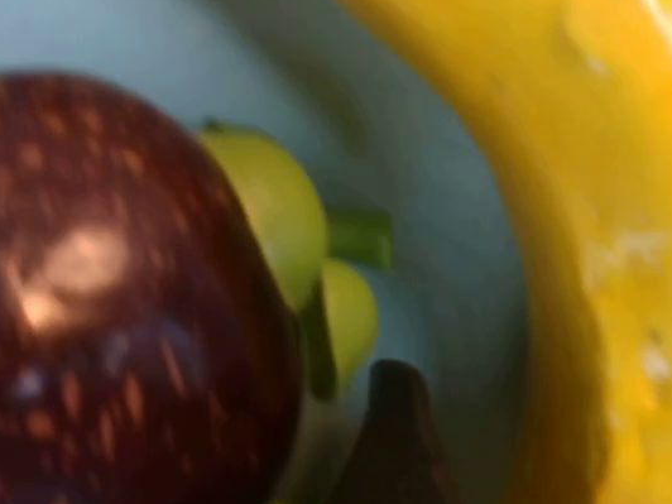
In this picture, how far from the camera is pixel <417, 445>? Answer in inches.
Roughly 3.3 inches
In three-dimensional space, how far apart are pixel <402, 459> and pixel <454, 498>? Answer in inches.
Roughly 0.4 inches
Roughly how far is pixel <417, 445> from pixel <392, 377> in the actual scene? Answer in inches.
Roughly 0.9 inches
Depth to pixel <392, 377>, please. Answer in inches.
Roughly 4.2 inches
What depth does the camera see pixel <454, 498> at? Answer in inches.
Roughly 2.9 inches
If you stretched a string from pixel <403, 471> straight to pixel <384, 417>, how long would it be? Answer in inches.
Roughly 0.6 inches
